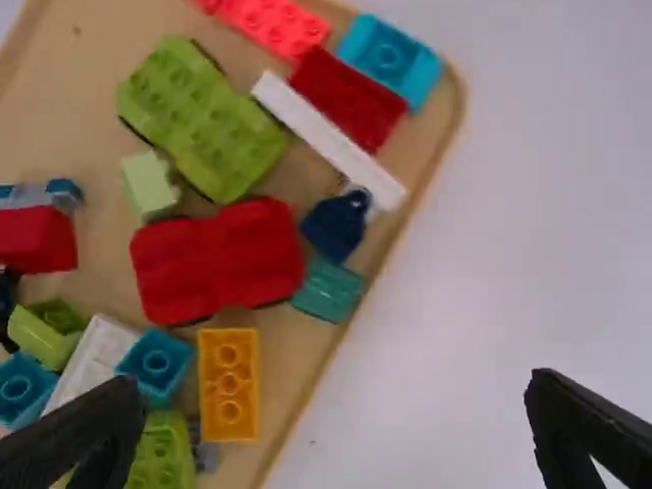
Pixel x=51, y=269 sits 24.5 cm from the camera.
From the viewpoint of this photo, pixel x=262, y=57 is 24.7 cm away.
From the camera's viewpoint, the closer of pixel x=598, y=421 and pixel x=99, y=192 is pixel x=598, y=421.
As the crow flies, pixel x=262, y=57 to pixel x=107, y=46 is 10.0 cm.
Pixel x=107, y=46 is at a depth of 25.1 cm.
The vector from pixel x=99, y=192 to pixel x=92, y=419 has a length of 21.5 cm.
